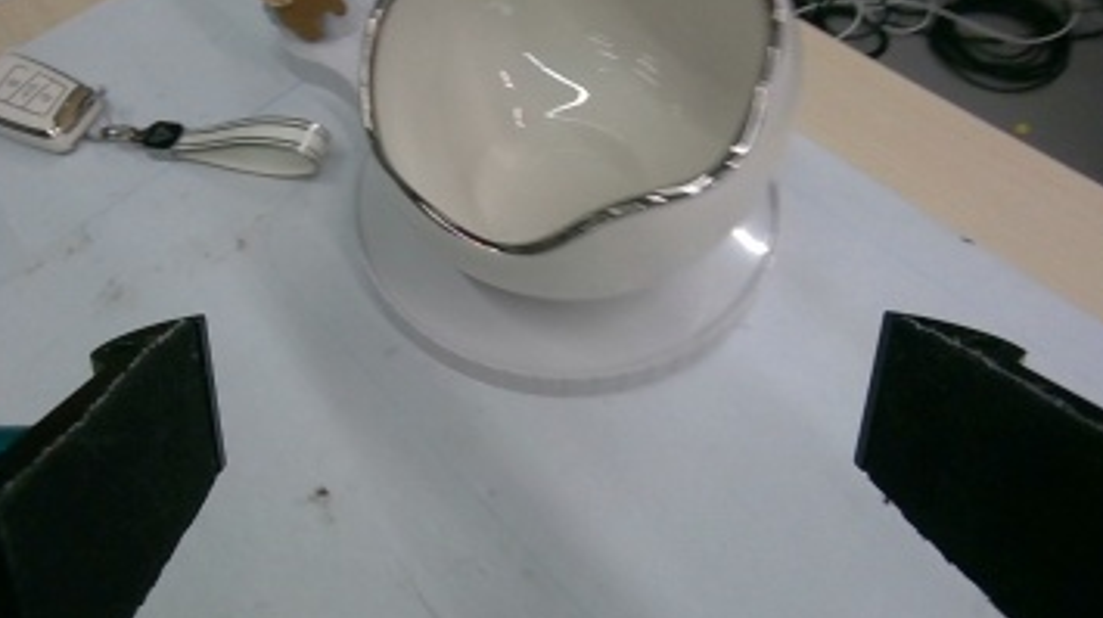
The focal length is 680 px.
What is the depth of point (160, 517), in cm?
7.7
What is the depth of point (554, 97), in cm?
26.7
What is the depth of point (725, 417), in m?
0.23
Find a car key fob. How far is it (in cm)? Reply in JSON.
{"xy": [32, 94], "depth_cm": 31.4}
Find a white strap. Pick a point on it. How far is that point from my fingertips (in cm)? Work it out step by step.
Where the fingertips would meet: pixel (519, 352), depth ≈ 11.2 cm
White strap: pixel (250, 144), depth ≈ 28.4 cm
Forward = object depth - fingertip depth = 28.4 - 11.2 = 17.2 cm
Right of the fingertips ≈ -10.0 cm
Down from the fingertips ≈ -7.8 cm
Total distance = √(forward² + right² + down²) = √(17.2² + (-10.0)² + (-7.8)²) = 21.4 cm
